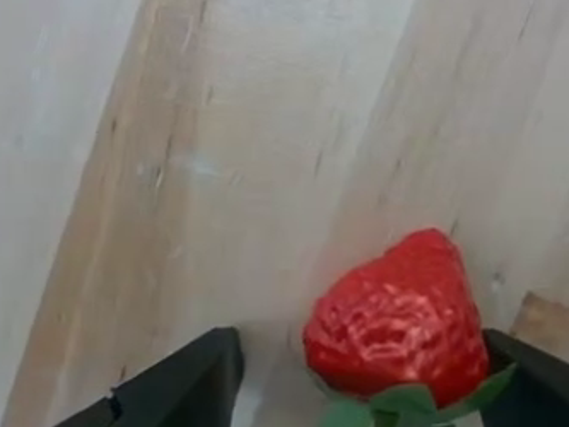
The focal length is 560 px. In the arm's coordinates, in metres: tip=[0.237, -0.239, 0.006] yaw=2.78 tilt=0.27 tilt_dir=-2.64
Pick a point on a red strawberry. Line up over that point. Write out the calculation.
Red strawberry: pixel (400, 321)
Going straight down, the gripper lands at: (354, 352)
Gap right in the image ≈ 0.002 m
Gap up in the image ≈ 0.011 m
Image right, in the arm's axes = (cos(yaw), sin(yaw)) = (cos(2.78), sin(2.78)) = (-0.935, 0.354)
Image up, in the arm's axes = (-sin(yaw), cos(yaw)) = (-0.354, -0.935)
Move = gap right × image right + gap up × image up = 0.002 × (-0.935, 0.354) + 0.011 × (-0.354, -0.935) = (-0.006, -0.010) m
Goal = tip + move = (0.237, -0.239) + (-0.006, -0.010) = (0.231, -0.249) m
Distance to move = √((-0.006)² + (-0.010)²) = 0.012 m
Lined up before the move (within 0.02 m)? 0.012 < 0.02, so yes
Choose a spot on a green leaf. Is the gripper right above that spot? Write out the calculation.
Green leaf: pixel (477, 400)
Going straight down, the gripper lands at: (354, 352)
Gap right in the image ≈ 0.016 m
Gap up in the image ≈ -0.003 m
Image right, in the arm's axes = (cos(yaw), sin(yaw)) = (cos(2.78), sin(2.78)) = (-0.935, 0.354)
Image up, in the arm's axes = (-sin(yaw), cos(yaw)) = (-0.354, -0.935)
Move = gap right × image right + gap up × image up = 0.016 × (-0.935, 0.354) + (-0.003) × (-0.354, -0.935) = (-0.014, 0.008) m
Goal = tip + move = (0.237, -0.239) + (-0.014, 0.008) = (0.223, -0.231) m
Distance to move = √((-0.014)² + 0.008²) = 0.016 m
Lined up (within 0.02 m)? 0.016 < 0.02, so yes
